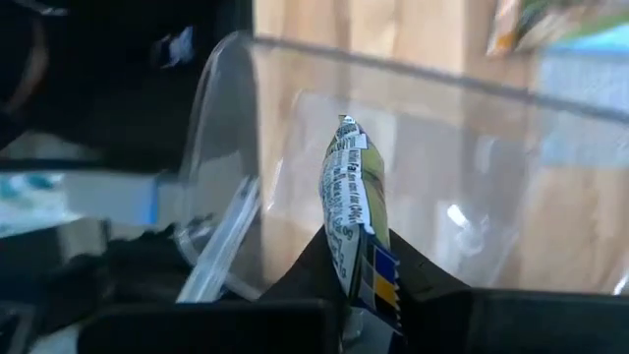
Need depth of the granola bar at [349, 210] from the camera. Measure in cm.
8 cm

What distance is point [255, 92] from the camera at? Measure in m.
0.31 m

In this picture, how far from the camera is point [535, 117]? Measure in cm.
22 cm

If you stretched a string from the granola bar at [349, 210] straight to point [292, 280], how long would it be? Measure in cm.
3 cm

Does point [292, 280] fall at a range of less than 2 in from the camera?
no

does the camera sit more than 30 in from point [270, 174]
no

